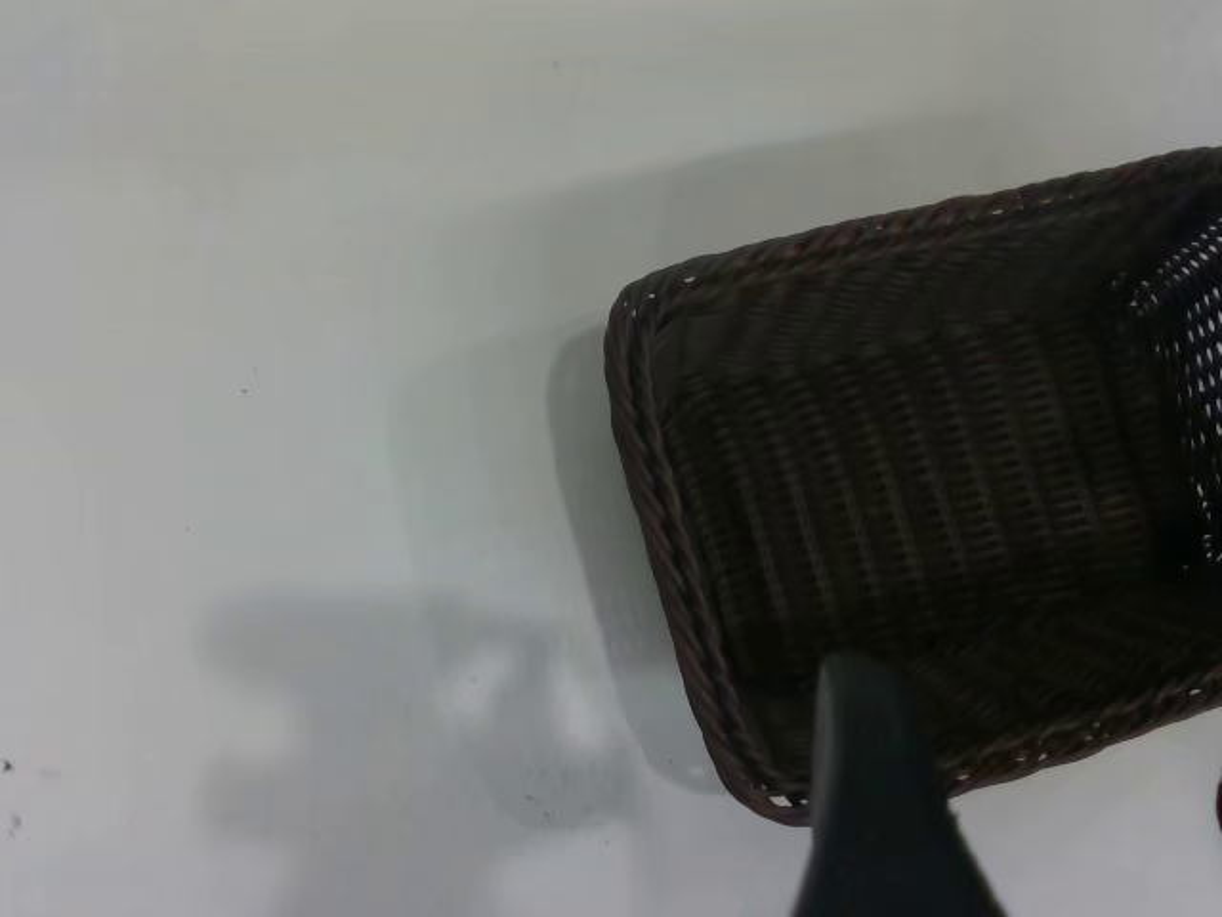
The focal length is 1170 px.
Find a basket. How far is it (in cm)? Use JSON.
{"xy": [919, 438], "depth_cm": 51.1}
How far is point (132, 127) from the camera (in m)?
0.486
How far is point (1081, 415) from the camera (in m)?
0.528
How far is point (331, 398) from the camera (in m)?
0.483
